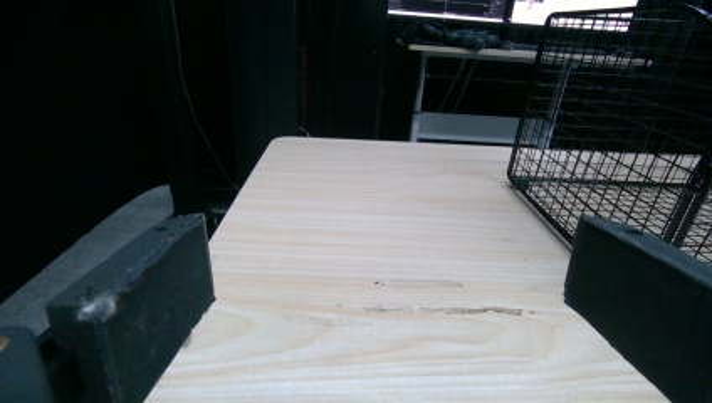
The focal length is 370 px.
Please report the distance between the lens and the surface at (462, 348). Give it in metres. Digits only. 0.19
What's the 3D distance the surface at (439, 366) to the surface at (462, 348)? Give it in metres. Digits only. 0.02
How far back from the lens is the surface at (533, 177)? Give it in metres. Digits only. 0.40
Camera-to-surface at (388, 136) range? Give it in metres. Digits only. 2.09
